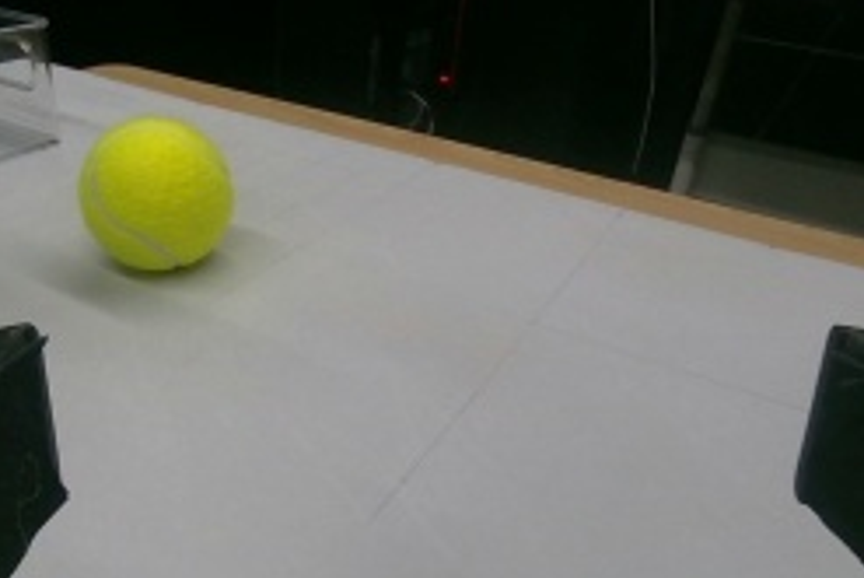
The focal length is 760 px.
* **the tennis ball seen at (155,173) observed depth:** 30.6 centimeters
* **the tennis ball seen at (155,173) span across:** 6.1 centimeters
